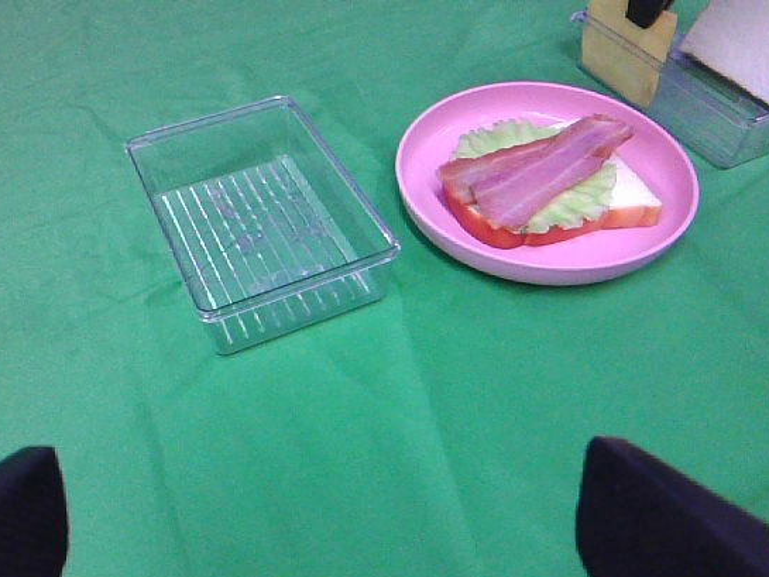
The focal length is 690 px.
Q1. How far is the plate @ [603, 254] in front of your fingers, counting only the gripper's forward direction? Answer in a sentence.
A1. The axial distance from the jaws to the plate @ [603, 254] is 35.6 cm.

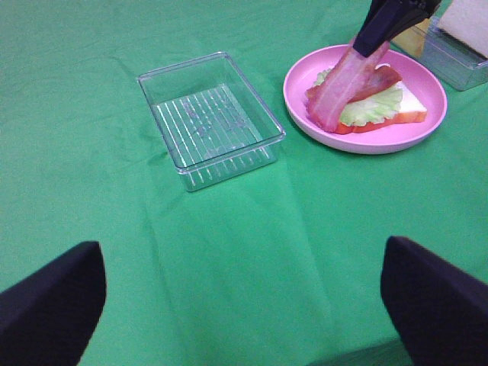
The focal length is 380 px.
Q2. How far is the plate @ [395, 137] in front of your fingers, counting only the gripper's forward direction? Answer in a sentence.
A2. The axial distance from the jaws to the plate @ [395, 137] is 35.6 cm.

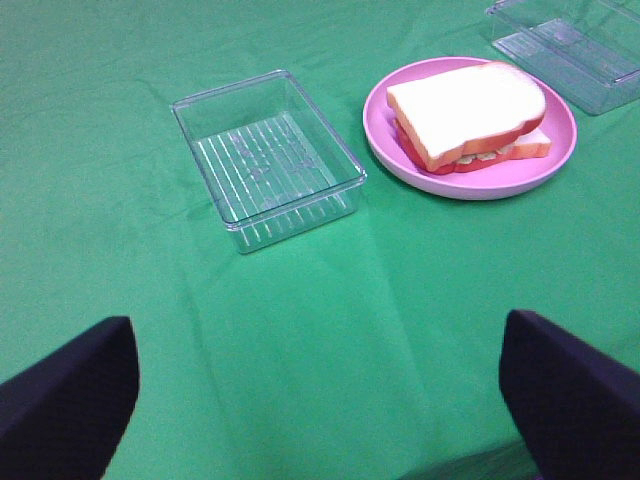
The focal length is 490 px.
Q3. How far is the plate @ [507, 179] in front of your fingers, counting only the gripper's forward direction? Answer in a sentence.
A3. The axial distance from the jaws to the plate @ [507, 179] is 35.6 cm.

